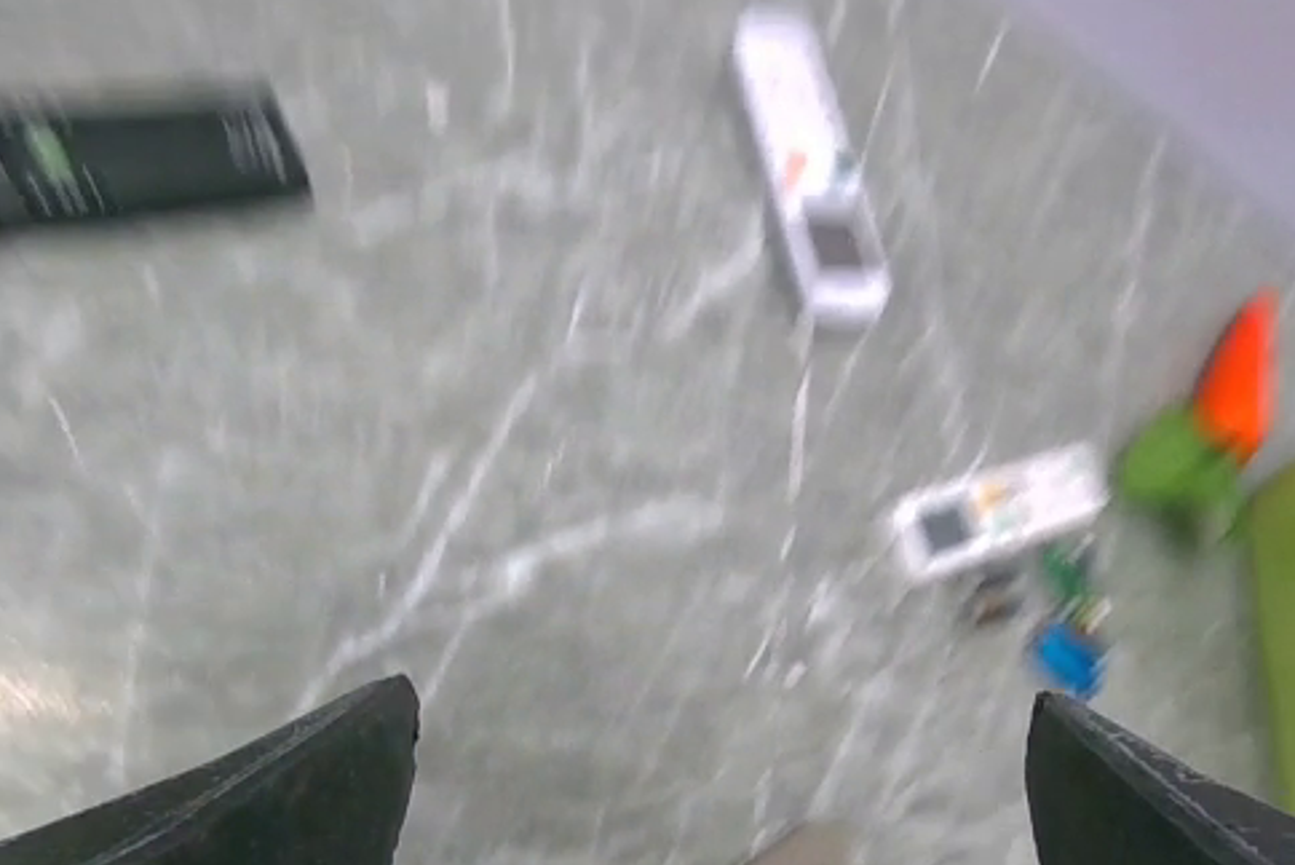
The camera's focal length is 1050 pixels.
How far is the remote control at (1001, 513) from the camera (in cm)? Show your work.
True size ≈ 4.3 cm
Edge pixels: (988, 469), (1014, 556)
Size in pixels = √((1014 - 988)² + (556 - 469)²) = 91 px
Distance = focal length × true size / size in pixels = 1050 × 4.3 / 91 = 49.6 cm
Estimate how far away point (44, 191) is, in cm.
29.6
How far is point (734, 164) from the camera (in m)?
0.477
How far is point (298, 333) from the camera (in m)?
0.341
